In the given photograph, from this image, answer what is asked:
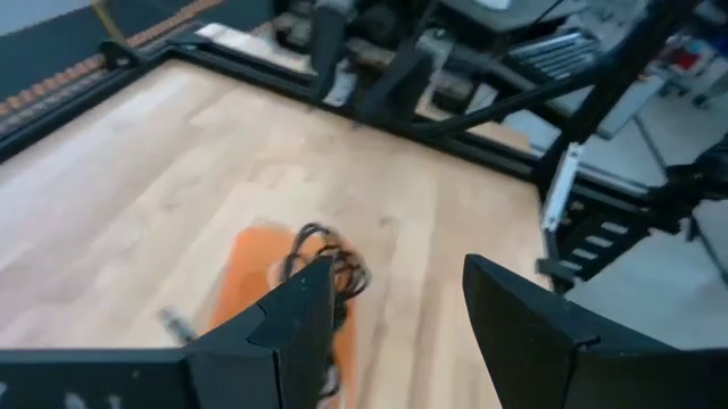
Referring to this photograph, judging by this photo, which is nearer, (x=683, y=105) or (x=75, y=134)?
(x=75, y=134)

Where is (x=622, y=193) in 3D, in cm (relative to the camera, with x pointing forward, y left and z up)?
(69.2, -48.5, 2.7)

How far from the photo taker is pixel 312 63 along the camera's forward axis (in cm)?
30.8

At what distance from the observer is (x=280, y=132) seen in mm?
597

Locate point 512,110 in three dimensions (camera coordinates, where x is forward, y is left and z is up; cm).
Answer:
(59.1, -23.4, 15.7)

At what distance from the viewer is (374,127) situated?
0.670 m

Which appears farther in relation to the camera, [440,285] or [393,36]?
[440,285]

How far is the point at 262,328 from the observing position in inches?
2.46

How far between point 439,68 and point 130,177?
40.4 centimetres

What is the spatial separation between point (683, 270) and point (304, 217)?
2295mm

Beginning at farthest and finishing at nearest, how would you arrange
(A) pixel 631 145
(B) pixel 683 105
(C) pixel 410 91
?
(B) pixel 683 105 → (A) pixel 631 145 → (C) pixel 410 91

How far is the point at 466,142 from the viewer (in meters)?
0.682

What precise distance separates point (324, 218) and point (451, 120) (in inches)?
11.82

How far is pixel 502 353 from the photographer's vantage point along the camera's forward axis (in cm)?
8.2

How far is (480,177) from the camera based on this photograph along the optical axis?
64.5 cm

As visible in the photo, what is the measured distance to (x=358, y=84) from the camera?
66.0 centimetres

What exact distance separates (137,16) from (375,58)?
2589 millimetres
